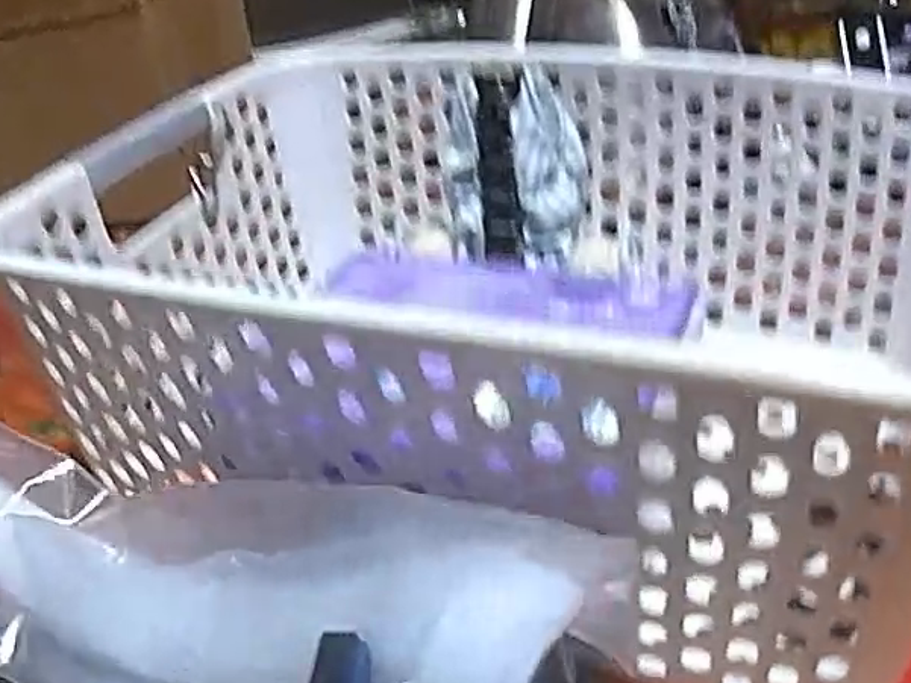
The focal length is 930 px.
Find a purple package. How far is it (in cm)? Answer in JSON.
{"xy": [632, 305], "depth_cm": 25.6}
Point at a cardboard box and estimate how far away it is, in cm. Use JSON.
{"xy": [59, 32], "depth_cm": 48.6}
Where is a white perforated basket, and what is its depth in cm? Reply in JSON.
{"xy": [792, 462], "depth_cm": 16.6}
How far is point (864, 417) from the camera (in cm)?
15.3
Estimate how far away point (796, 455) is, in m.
0.165
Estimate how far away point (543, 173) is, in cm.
31.8
